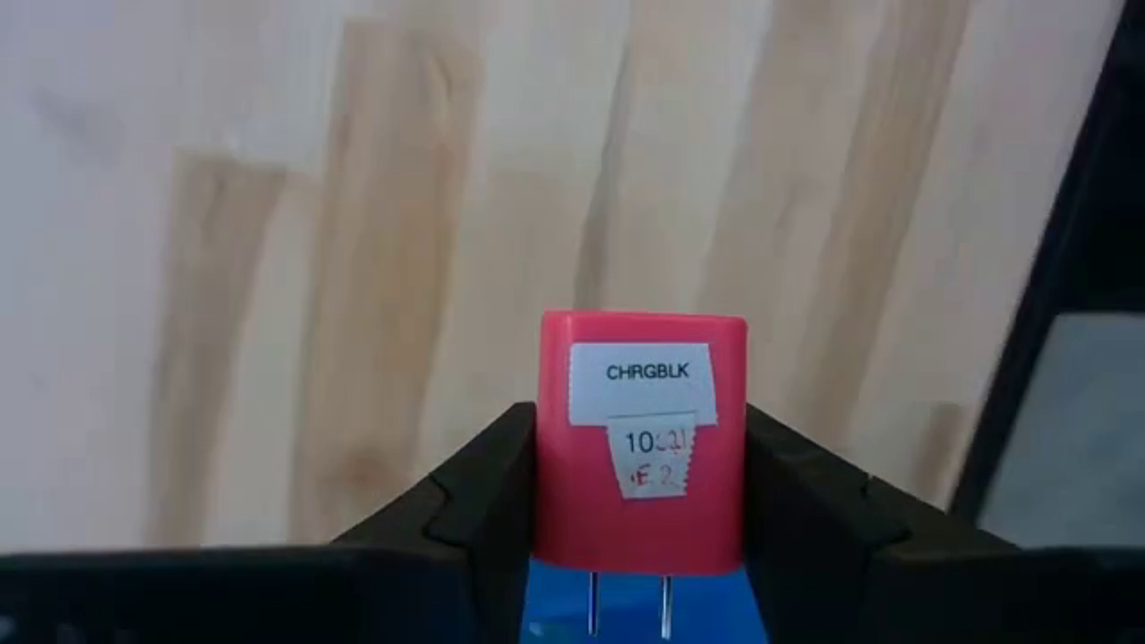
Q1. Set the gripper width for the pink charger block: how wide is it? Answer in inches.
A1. Approximately 1.3 in

